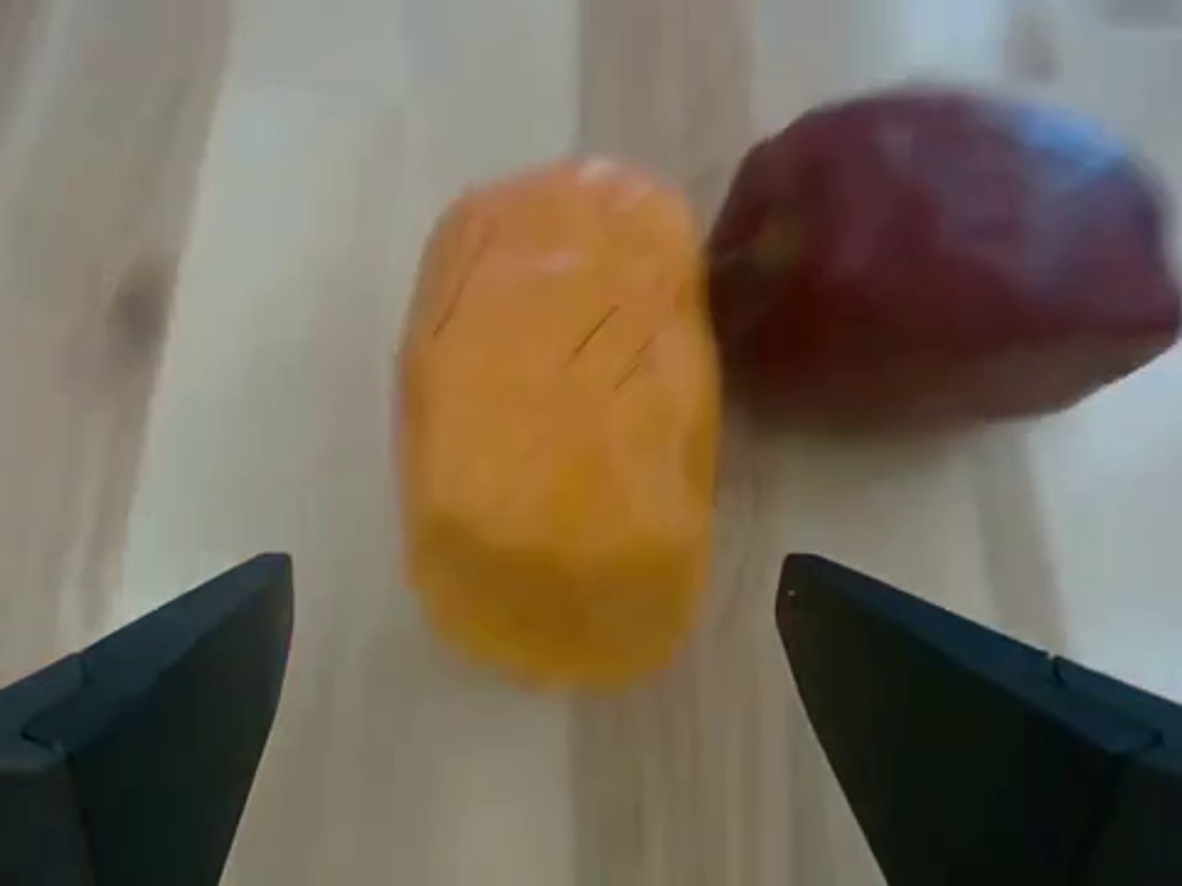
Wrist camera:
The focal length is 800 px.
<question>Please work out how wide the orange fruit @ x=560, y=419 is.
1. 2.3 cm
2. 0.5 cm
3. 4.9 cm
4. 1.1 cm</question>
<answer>3. 4.9 cm</answer>
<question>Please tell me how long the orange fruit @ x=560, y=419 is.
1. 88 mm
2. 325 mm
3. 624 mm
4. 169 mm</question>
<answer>1. 88 mm</answer>
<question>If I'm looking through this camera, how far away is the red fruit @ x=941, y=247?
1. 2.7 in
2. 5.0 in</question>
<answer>2. 5.0 in</answer>
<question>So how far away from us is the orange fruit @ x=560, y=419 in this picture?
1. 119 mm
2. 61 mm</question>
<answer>1. 119 mm</answer>
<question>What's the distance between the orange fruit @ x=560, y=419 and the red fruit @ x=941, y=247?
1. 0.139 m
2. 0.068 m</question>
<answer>2. 0.068 m</answer>
